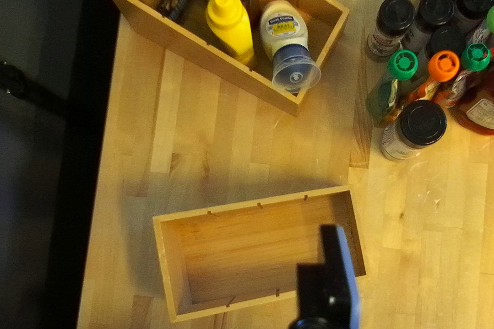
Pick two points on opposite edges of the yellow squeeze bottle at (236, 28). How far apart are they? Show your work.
Actual size ≈ 4.2 cm
Edges: (218, 38), (249, 22)
Size in the image = √((249 − 218)² + (38 − 22)²) = 35 px
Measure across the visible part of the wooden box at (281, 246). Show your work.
Actual size ≈ 26.3 cm
Edges: (161, 269), (357, 233)
Size in the image = √((357 − 161)² + (269 − 233)²) = 199 px
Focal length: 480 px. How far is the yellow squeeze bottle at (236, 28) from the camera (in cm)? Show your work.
Distance from the camera = focal length × actual size / size in the image = 480 × 4.2 / 35 = 57.6 cm
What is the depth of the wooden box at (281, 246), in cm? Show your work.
Distance from the camera = focal length × actual size / size in the image = 480 × 26.3 / 199 = 63.4 cm
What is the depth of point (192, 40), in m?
0.60
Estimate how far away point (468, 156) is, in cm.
68.6
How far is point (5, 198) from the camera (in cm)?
72.7
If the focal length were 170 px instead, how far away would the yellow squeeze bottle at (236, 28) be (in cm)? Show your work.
Distance from the camera = focal length × actual size / size in the image = 170 × 4.2 / 35 = 20.4 cm
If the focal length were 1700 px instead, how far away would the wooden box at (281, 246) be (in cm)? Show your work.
Distance from the camera = focal length × actual size / size in the image = 1700 × 26.3 / 199 = 224.7 cm
